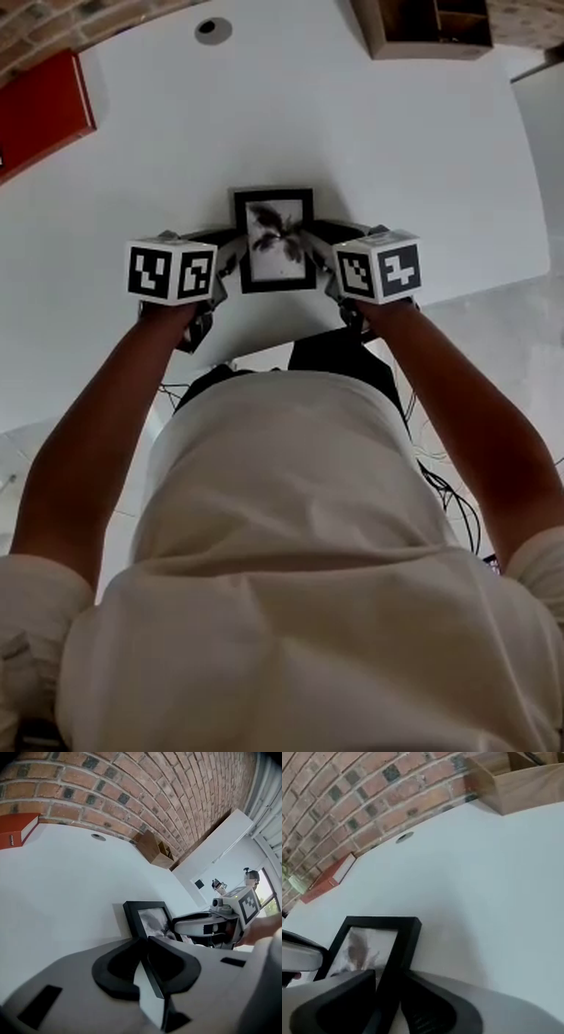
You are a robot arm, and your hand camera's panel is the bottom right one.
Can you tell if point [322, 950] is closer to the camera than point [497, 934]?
No
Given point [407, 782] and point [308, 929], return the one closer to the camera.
Point [308, 929]
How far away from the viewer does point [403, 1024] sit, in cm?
8.9 cm
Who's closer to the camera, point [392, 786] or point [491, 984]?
Point [491, 984]
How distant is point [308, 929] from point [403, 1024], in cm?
34.4 cm
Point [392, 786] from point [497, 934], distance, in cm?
43.8 cm
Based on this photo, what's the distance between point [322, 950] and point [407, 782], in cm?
44.8 cm
